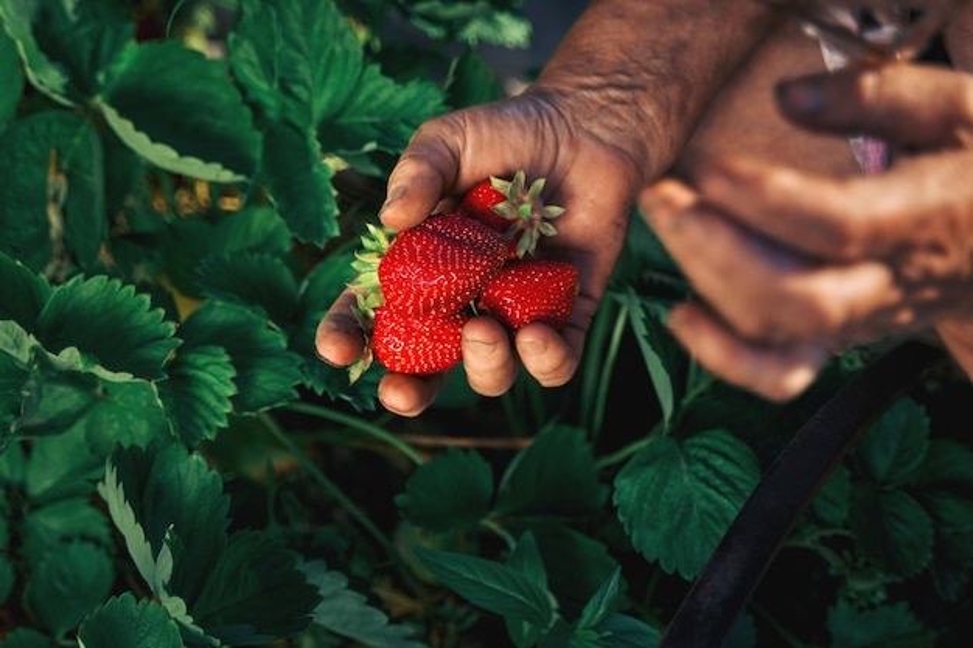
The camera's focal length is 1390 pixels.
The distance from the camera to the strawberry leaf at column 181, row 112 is 56 centimetres.
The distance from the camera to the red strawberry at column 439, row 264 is 46 centimetres.
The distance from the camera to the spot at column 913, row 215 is 33 centimetres.
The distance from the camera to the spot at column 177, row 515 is 48 centimetres.
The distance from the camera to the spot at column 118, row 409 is 53 centimetres.
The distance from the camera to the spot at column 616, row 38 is 60 centimetres.
